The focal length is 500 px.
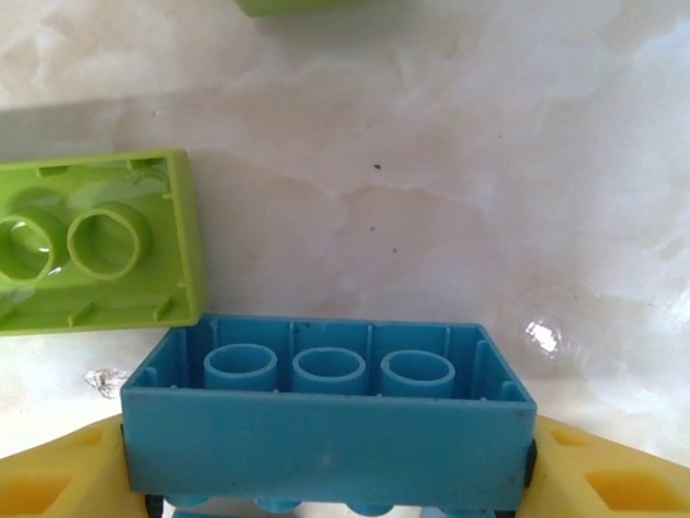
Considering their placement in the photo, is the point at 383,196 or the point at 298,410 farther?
the point at 383,196

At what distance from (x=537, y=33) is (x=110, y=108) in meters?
0.081

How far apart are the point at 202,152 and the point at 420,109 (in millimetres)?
43

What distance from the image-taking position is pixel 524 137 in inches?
3.79

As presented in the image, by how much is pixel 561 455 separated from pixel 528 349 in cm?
3.5

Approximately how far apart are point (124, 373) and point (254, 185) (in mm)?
51

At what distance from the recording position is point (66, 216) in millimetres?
91

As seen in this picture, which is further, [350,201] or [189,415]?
[350,201]

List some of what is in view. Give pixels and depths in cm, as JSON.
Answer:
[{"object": "lime brick", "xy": [46, 257], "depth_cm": 9.3}, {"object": "upside-down blue brick", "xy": [325, 434], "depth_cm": 7.4}]

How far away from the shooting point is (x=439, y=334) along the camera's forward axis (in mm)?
97

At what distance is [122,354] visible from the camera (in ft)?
0.350

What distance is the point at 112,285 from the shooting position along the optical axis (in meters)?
0.094

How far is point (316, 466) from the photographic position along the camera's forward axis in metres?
0.075

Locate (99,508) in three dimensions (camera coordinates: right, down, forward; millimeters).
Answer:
(-30, 31, 60)

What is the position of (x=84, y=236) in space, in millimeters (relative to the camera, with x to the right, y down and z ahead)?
(-48, -4, 90)

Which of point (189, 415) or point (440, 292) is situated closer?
point (189, 415)

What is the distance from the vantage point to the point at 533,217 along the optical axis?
0.330 ft

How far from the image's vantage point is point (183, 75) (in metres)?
0.092
